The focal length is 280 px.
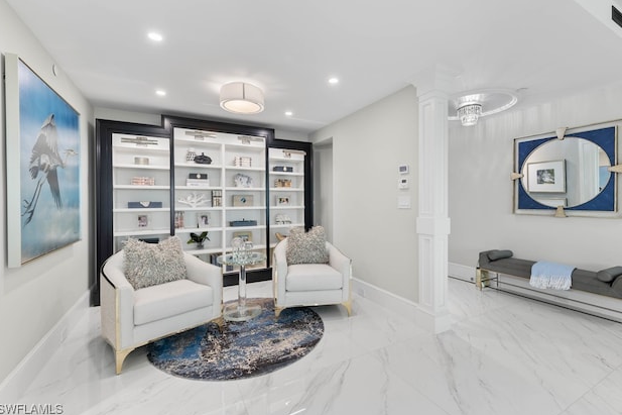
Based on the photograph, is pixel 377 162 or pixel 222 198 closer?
pixel 377 162

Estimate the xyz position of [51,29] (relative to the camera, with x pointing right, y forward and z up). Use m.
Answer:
(-1.92, 2.13, 1.32)

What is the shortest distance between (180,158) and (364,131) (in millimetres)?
2769

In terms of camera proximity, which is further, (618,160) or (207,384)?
(618,160)

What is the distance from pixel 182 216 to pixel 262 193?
131 cm

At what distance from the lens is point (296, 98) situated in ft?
11.5

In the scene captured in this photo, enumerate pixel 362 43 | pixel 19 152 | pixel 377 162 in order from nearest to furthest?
pixel 19 152
pixel 362 43
pixel 377 162

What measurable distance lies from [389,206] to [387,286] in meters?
0.97

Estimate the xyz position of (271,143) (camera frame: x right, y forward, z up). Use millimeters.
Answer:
(-644, 4674, 1048)

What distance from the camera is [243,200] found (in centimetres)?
475

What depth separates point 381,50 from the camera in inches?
94.6

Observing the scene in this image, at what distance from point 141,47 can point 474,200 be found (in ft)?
15.5

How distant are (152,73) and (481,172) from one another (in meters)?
4.59

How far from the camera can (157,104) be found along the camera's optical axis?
12.3 ft

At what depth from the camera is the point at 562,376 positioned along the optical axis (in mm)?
2068

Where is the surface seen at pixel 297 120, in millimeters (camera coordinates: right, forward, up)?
(-205, 4512, 1383)

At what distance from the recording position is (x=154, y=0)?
181 cm

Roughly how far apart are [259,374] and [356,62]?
8.99 feet

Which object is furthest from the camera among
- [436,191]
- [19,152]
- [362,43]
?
[436,191]

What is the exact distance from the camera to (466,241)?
4.63 meters

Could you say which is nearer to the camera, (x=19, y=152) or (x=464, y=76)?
(x=19, y=152)

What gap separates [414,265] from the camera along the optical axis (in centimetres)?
306

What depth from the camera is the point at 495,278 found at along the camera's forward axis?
412 cm
